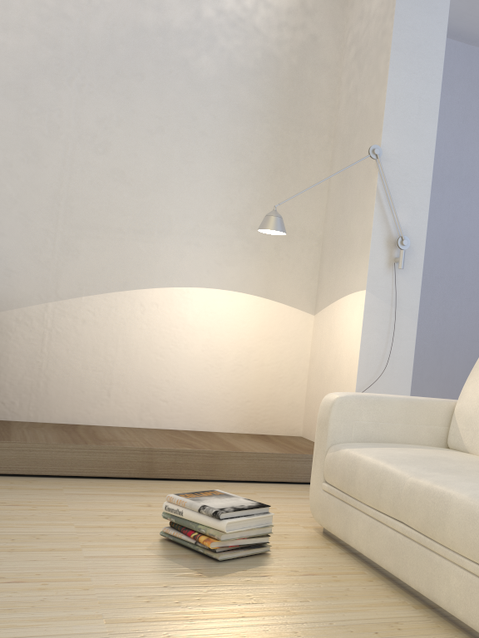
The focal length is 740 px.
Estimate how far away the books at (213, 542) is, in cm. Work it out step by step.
Endpoints: (166, 531), (266, 543)
Actual size ≈ 35.8 cm
Size in pixels = sqrt((266 - 166)^2 + (543 - 531)^2) = 101 px
Distance from the camera = focal length * actual size / size in pixels = 740 * 35.8 / 101 = 262.3 cm
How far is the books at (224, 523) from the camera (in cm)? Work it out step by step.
Endpoints: (164, 510), (273, 522)
Actual size ≈ 39.0 cm
Size in pixels = sqrt((273 - 164)^2 + (522 - 510)^2) = 110 px
Distance from the camera = focal length * actual size / size in pixels = 740 * 39.0 / 110 = 262.4 cm
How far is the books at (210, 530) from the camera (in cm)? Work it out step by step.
Endpoints: (163, 517), (272, 530)
Actual size ≈ 39.2 cm
Size in pixels = sqrt((272 - 163)^2 + (530 - 517)^2) = 110 px
Distance from the camera = focal length * actual size / size in pixels = 740 * 39.2 / 110 = 263.7 cm
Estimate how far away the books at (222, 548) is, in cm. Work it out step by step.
Endpoints: (160, 531), (267, 542)
Actual size ≈ 38.4 cm
Size in pixels = sqrt((267 - 160)^2 + (542 - 531)^2) = 108 px
Distance from the camera = focal length * actual size / size in pixels = 740 * 38.4 / 108 = 263.1 cm
